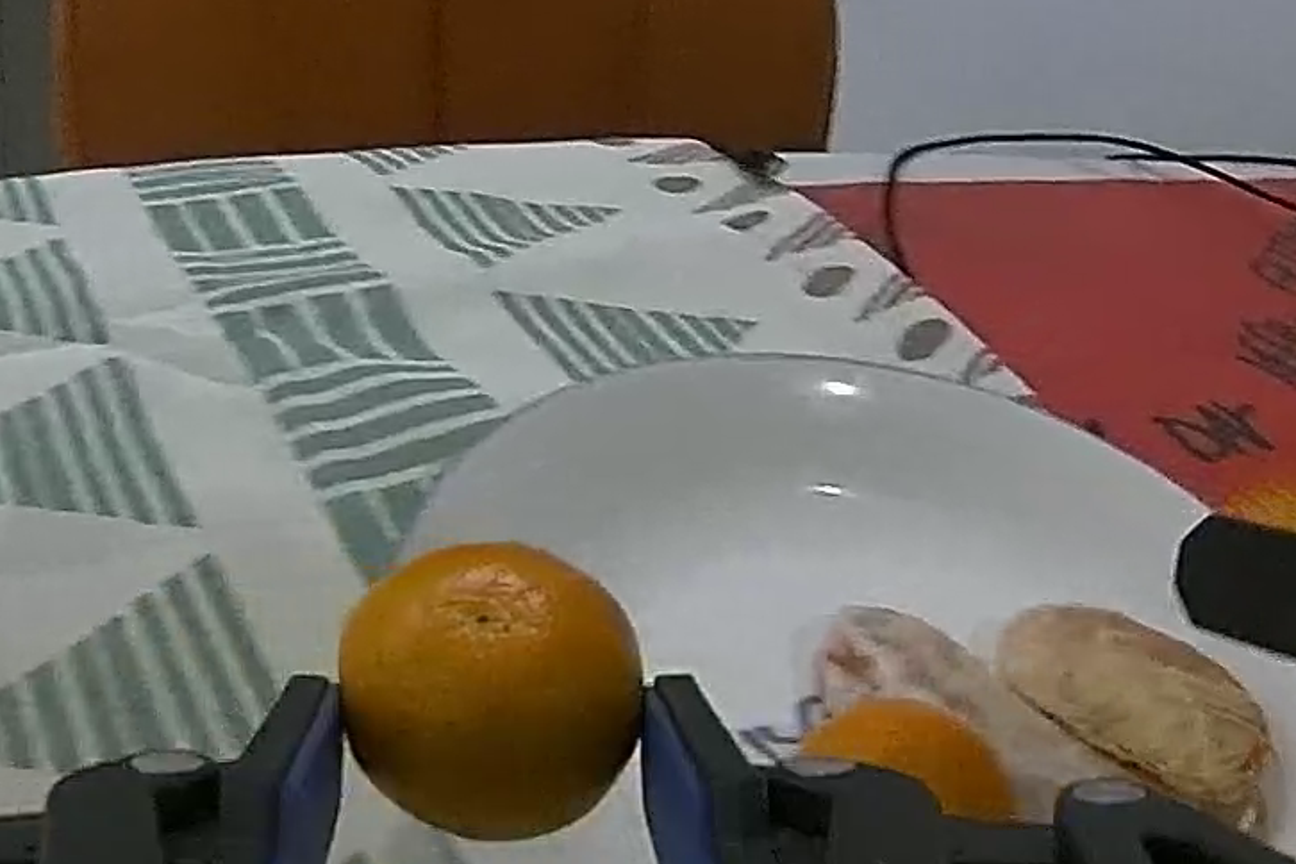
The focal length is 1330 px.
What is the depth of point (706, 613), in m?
0.29
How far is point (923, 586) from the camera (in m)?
0.30
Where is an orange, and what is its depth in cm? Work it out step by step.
Position in the image: (486, 661)
Edges: (476, 545), (509, 838)
Apparent size = sqrt((509 - 476)^2 + (838 - 545)^2) = 295 px
Real size ≈ 3.3 cm
Distance = focal length * real size / apparent size = 1330 * 3.3 / 295 = 14.9 cm
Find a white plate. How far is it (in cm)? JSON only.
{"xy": [743, 498], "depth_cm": 30.6}
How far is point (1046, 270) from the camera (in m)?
0.50
